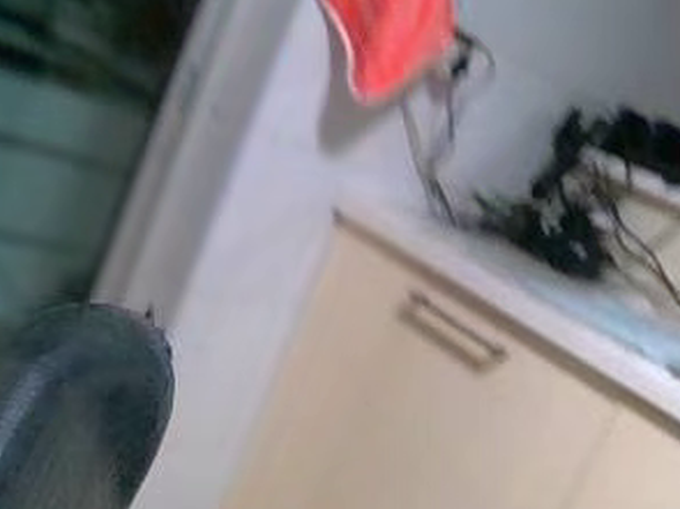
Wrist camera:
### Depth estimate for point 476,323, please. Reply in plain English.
Looking through the camera, point 476,323 is about 119.9 centimeters away.

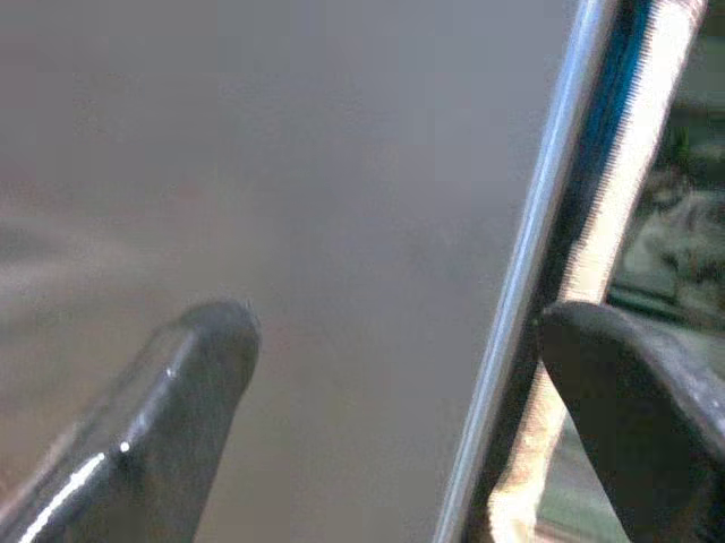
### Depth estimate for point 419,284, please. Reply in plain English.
Looking through the camera, point 419,284 is about 24.4 centimeters away.

